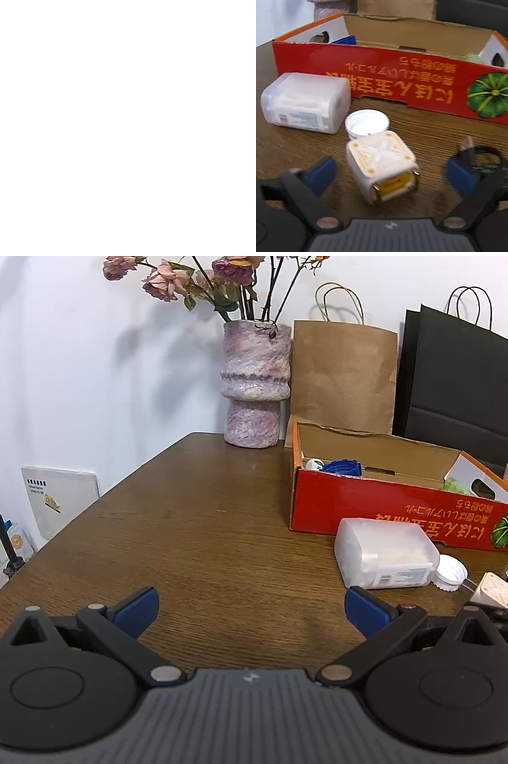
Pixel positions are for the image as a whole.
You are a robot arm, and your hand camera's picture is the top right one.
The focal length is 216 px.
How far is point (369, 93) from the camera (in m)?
0.26
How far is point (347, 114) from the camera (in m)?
0.24
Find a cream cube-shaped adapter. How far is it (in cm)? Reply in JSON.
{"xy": [383, 164], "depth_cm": 13.9}
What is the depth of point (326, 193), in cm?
15.3
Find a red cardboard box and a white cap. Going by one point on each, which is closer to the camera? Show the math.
Red cardboard box: at (400, 79), depth ~ 23.7 cm
White cap: at (366, 124), depth ~ 20.1 cm
Comparison: 20.1 < 23.7
Closer: white cap
